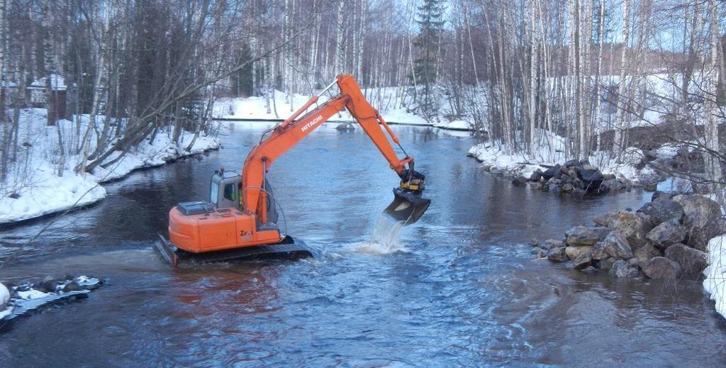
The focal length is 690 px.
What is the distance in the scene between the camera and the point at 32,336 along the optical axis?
8766 mm

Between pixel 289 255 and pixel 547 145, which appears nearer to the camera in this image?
pixel 289 255

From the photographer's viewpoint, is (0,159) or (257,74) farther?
(257,74)

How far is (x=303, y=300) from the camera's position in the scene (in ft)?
34.9

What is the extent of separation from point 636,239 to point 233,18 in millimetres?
13756

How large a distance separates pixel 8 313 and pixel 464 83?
3862cm

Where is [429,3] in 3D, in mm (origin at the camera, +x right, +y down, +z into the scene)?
(6318, -16981, 65250)

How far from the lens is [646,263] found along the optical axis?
12.1 m

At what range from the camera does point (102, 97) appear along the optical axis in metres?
24.9

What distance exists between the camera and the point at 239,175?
43.0ft

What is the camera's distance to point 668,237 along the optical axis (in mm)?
12414

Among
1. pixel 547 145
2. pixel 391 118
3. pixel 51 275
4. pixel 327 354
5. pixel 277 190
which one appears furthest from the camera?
pixel 391 118

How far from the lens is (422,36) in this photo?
213 ft

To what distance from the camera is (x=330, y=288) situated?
1127 centimetres

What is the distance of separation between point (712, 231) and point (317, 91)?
196ft

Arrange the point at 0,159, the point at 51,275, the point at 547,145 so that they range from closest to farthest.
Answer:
the point at 51,275, the point at 0,159, the point at 547,145

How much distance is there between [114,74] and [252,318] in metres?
14.3

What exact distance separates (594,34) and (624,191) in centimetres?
3351

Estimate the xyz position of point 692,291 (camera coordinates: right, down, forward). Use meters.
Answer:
(5.36, 1.75, 11.27)

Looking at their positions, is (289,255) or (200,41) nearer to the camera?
(289,255)

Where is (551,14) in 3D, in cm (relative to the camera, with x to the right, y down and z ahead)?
(853, -768, 3134)

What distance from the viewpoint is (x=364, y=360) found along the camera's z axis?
8273 mm

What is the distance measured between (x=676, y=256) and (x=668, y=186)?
11.7 meters
